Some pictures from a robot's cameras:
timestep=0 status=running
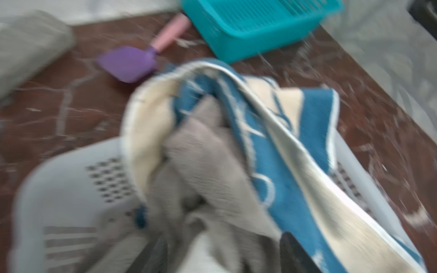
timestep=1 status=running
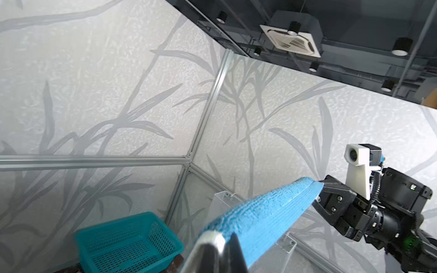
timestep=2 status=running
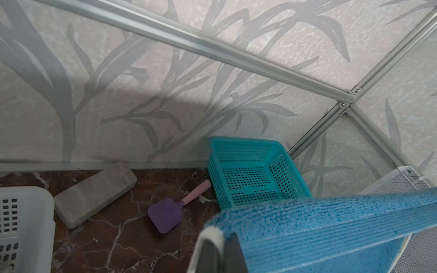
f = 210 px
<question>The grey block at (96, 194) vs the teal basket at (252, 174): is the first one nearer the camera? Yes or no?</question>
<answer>yes</answer>
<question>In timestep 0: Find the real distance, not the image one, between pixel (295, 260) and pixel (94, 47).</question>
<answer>454 millimetres</answer>
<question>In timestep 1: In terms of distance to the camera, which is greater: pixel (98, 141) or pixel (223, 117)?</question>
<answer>pixel (223, 117)</answer>
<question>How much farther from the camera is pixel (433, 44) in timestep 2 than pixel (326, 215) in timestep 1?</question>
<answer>212 millimetres</answer>
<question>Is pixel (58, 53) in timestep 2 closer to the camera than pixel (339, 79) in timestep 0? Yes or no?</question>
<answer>yes</answer>
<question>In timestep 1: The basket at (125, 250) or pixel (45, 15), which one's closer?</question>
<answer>pixel (45, 15)</answer>
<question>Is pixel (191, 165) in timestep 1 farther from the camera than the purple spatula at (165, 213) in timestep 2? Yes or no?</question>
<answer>yes</answer>
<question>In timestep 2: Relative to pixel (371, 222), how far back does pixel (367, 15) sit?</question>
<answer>362 millimetres</answer>
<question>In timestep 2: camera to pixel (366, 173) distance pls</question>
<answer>721 millimetres</answer>
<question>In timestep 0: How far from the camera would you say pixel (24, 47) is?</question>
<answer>322 millimetres</answer>
